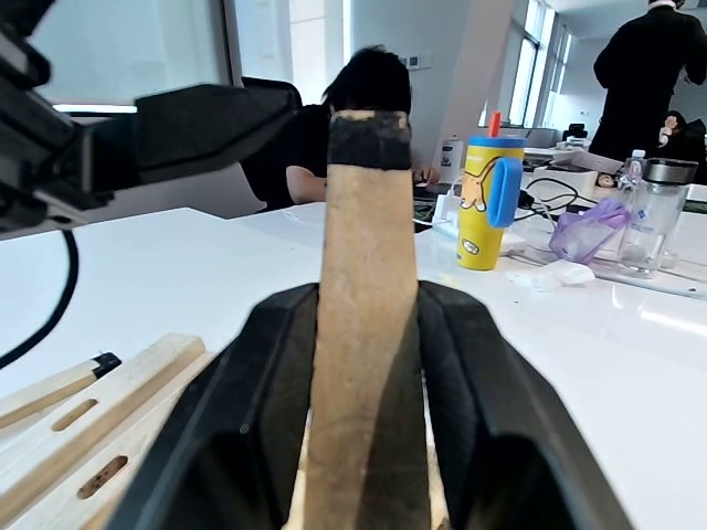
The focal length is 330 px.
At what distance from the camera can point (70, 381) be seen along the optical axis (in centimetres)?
28.9

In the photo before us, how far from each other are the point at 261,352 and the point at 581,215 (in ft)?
2.300

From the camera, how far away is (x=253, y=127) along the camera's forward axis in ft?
0.331

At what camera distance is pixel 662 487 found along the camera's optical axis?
0.737 feet

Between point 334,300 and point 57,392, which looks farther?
point 57,392

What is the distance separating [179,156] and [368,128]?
61 mm

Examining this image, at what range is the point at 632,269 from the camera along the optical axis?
575 mm

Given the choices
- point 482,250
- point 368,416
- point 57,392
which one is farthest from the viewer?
point 482,250

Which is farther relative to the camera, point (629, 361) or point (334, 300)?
point (629, 361)

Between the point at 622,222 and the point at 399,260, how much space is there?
24.93 inches

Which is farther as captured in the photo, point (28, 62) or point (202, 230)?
point (202, 230)

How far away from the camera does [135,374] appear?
0.934 ft

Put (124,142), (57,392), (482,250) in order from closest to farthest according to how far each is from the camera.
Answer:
(124,142) → (57,392) → (482,250)

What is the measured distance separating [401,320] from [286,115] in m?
0.070

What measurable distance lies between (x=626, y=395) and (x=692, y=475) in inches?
3.20

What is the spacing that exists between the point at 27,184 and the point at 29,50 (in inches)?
1.71

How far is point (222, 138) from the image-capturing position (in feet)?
0.339

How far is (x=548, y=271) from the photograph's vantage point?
0.554 m

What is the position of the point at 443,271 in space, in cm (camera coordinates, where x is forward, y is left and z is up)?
(56.8, -14.5, 1.8)

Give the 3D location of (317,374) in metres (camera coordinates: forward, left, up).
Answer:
(0.082, 0.010, -0.023)

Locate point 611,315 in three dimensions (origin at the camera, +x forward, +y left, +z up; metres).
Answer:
(0.445, -0.336, -0.045)

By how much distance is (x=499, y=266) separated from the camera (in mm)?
597

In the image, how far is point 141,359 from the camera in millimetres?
302
